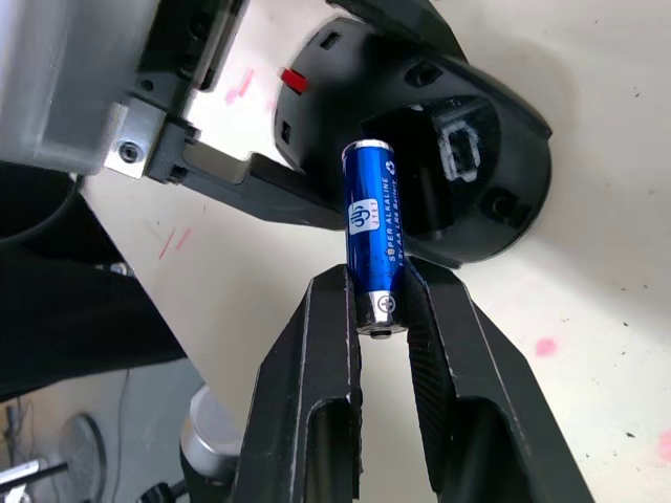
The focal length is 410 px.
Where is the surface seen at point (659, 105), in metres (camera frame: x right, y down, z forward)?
(0.085, -0.037, 0.106)

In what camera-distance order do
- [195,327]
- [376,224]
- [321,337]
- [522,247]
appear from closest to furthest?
[321,337] < [376,224] < [522,247] < [195,327]

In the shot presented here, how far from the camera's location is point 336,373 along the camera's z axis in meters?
0.062

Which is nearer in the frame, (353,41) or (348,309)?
(348,309)

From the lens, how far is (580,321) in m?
0.114

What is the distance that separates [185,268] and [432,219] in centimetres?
14.8

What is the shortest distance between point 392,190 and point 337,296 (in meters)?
0.038

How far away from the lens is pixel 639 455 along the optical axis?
0.343 feet

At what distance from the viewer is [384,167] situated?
108 millimetres

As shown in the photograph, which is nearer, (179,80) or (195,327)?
(179,80)

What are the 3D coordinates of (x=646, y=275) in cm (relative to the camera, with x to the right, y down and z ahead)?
(8.1, 0.7, 10.6)

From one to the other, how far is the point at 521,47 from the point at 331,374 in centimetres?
11.8

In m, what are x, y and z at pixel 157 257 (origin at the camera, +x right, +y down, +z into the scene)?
(-0.100, 0.005, 0.235)

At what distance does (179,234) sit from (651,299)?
205 millimetres

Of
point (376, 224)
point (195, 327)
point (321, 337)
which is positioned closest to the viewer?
point (321, 337)

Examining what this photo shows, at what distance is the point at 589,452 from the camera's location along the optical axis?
4.35 inches

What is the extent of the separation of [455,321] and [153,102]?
0.296ft

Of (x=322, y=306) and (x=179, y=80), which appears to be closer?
(x=322, y=306)

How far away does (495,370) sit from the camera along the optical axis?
0.063 metres

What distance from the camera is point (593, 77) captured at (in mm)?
114

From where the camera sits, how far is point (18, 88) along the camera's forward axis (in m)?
0.076

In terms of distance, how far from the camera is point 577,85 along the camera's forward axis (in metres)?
0.117

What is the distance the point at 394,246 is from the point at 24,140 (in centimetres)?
8.1
